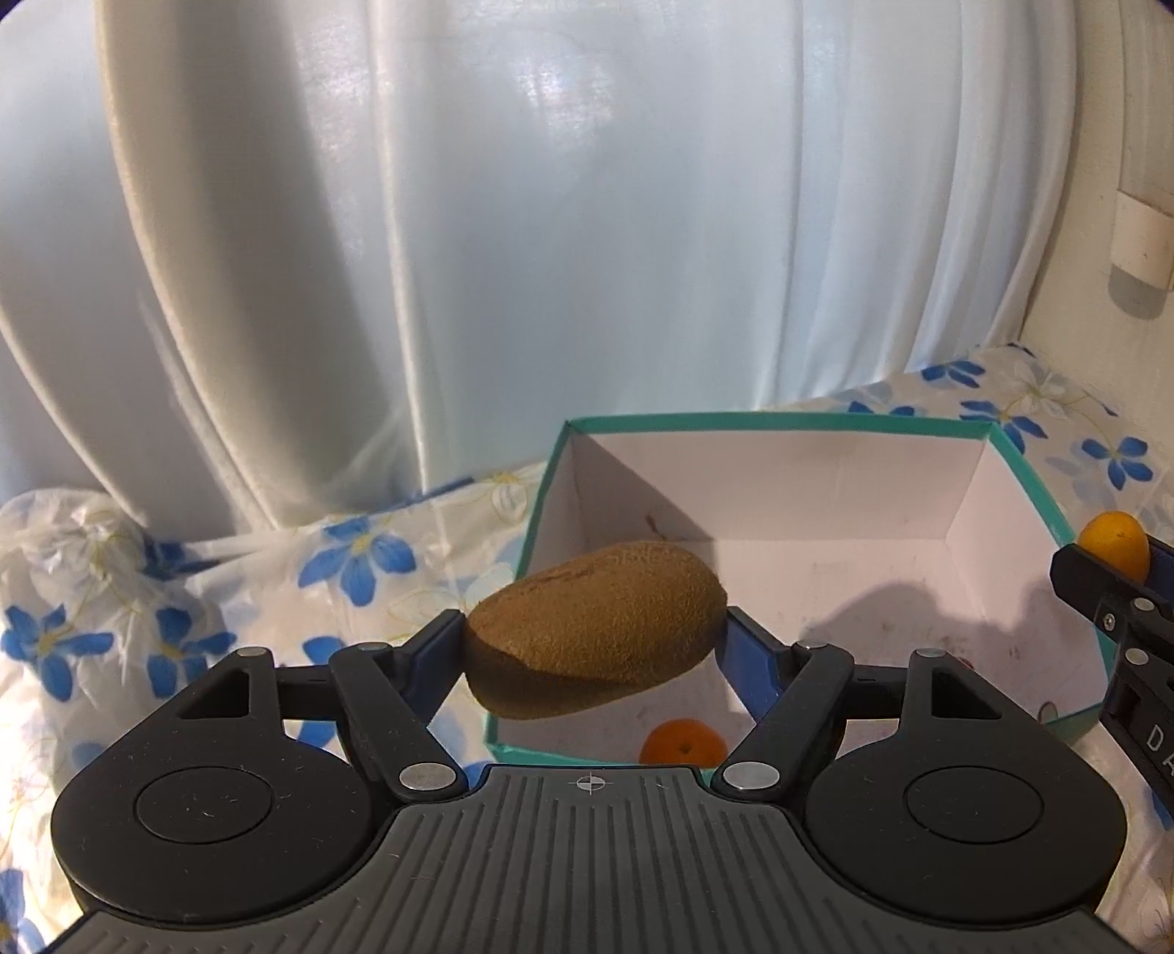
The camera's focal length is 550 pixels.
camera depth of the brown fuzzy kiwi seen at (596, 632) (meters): 0.120
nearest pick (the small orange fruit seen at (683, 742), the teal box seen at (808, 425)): small orange fruit
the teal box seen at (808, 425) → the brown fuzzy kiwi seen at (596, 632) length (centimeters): 24.1
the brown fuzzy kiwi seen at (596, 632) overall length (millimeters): 66
